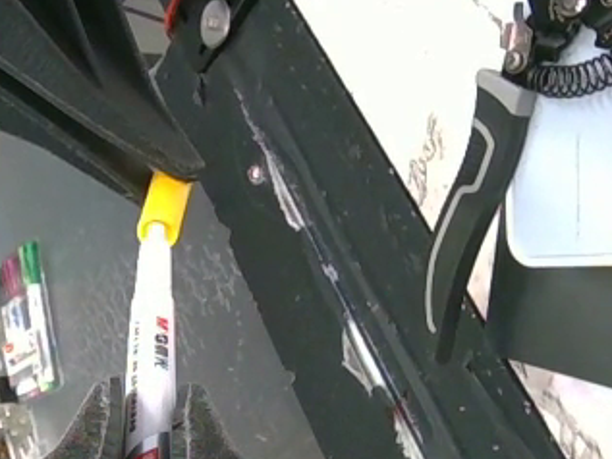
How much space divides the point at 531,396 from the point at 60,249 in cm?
46.8

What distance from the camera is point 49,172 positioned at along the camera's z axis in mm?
682

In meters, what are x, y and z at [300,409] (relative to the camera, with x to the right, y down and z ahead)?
(-0.004, 0.100, 0.417)

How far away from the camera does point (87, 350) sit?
621 mm

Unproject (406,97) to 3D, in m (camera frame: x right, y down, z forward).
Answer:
(0.045, -0.060, 0.368)

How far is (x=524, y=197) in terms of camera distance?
0.266 m

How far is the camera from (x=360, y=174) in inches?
15.38

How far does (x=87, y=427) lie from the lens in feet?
0.350

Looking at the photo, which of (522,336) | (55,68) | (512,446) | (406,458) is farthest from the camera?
(406,458)

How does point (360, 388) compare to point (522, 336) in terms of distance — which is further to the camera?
point (360, 388)

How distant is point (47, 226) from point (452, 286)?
19.79 inches

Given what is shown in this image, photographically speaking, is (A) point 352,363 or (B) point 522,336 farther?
(A) point 352,363

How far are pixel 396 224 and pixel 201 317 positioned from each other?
173 millimetres

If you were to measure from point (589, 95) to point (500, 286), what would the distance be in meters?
0.080

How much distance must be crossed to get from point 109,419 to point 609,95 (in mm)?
190

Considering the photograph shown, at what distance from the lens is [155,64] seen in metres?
0.534

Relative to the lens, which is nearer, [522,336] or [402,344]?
[522,336]

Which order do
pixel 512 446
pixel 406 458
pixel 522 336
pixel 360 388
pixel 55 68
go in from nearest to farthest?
1. pixel 55 68
2. pixel 522 336
3. pixel 512 446
4. pixel 406 458
5. pixel 360 388

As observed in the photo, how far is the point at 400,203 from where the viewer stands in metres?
0.371

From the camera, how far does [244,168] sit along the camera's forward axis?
45.7cm

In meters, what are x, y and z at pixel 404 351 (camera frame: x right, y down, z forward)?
(0.046, 0.059, 0.366)

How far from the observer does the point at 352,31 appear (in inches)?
15.58

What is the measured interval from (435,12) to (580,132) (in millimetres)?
127
